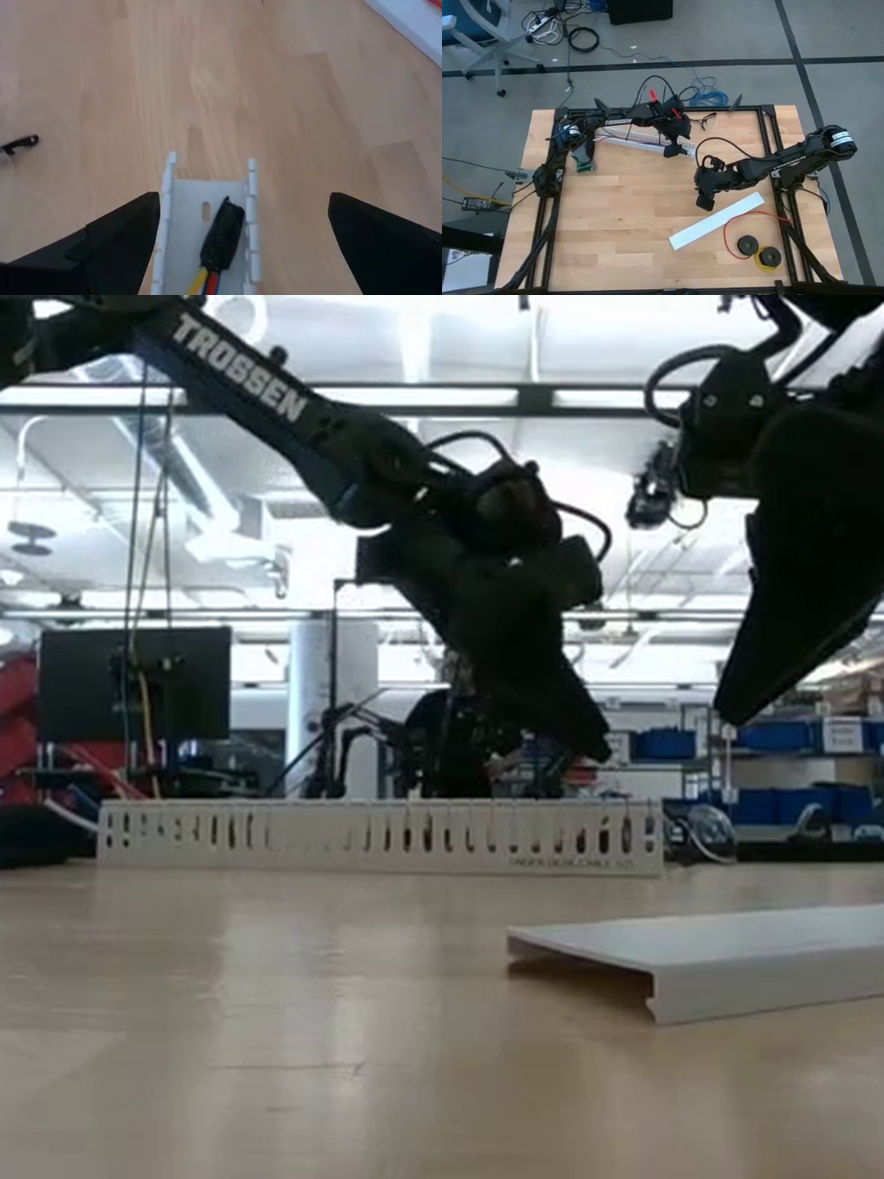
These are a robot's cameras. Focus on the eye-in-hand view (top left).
Input: In the left-right direction, how far is the small dark plug near (223, 231) from the fingers, in cm? Answer in a sentence.
Output: It's 1.0 cm left.
Input: In the left-right direction, how far is the white slotted channel near (207, 192) from the fingers, in cm? Answer in a sentence.
Output: It's 2.1 cm left.
Input: From the fingertips, how far forward (along the gripper axis) is the small dark plug near (223, 231), in cm? Tell me briefly.
Output: The small dark plug near (223, 231): 4.4 cm.
Input: How far must you still advance to be level with the white slotted channel near (207, 192), in cm? Tell me briefly.
Output: 6.8 cm more.
Input: tell me up or down in the wrist image to point at the small dark plug near (223, 231)
Answer in a sentence.
Output: The gripper should go down.
